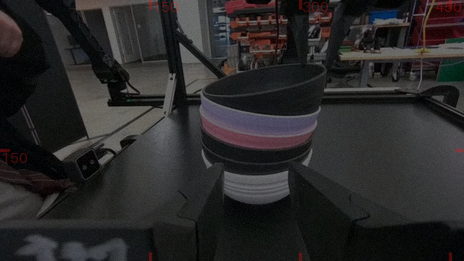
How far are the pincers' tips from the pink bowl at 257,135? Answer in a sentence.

The Euclidean distance from the gripper fingertips to the pink bowl at 257,135 is 13.5cm.

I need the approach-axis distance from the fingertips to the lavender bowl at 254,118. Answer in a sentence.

The along-axis distance from the fingertips to the lavender bowl at 254,118 works out to 12.8cm.

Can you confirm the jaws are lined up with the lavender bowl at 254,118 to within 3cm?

yes

